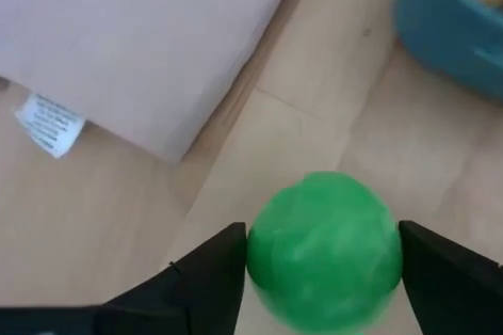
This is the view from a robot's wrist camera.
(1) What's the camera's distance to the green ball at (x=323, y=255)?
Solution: 3.1 in
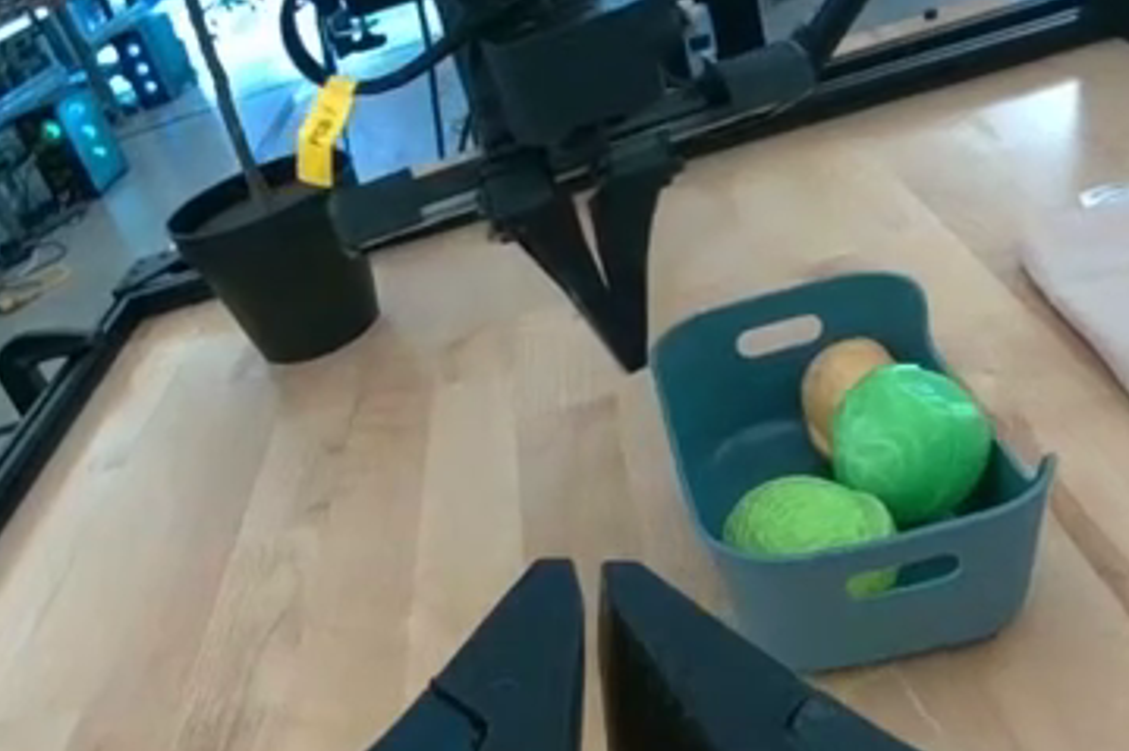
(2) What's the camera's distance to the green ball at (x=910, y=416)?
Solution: 12.9 in
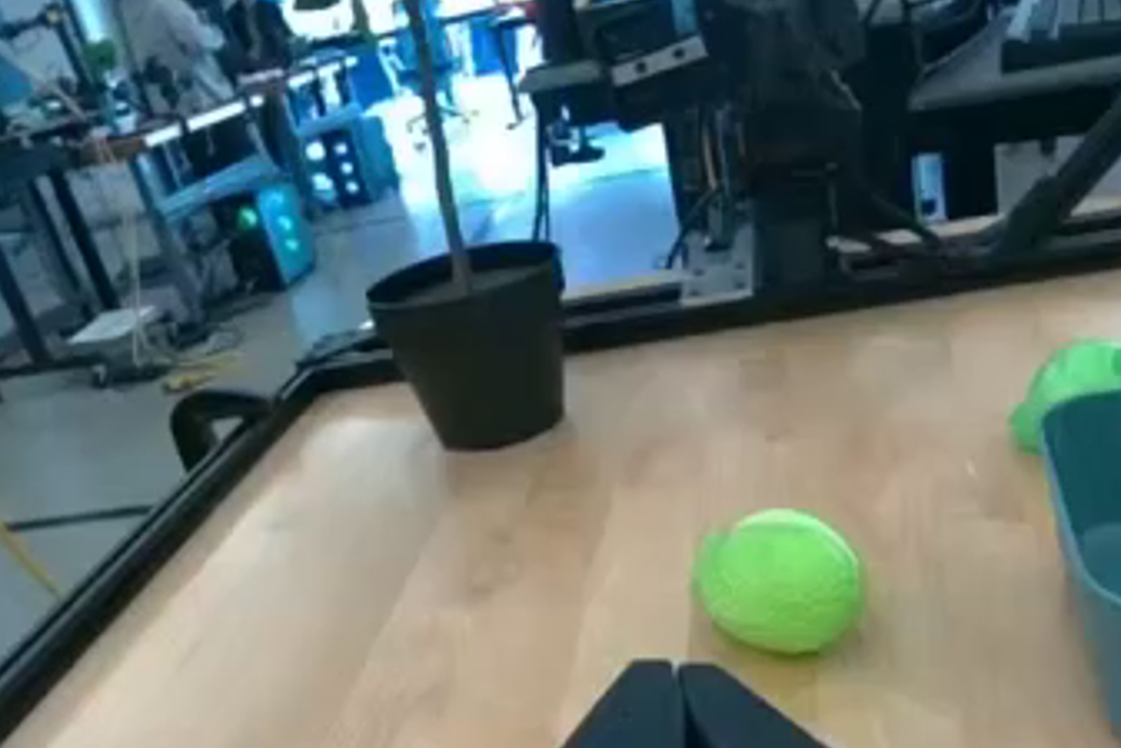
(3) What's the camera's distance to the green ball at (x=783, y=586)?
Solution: 15.4 in
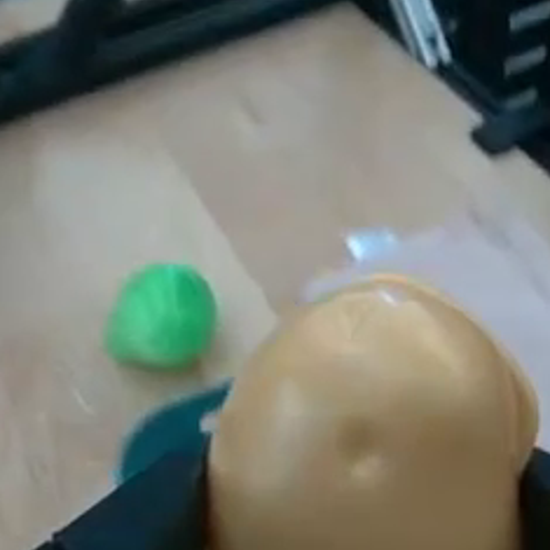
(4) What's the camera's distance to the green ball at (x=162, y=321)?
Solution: 14.1 in
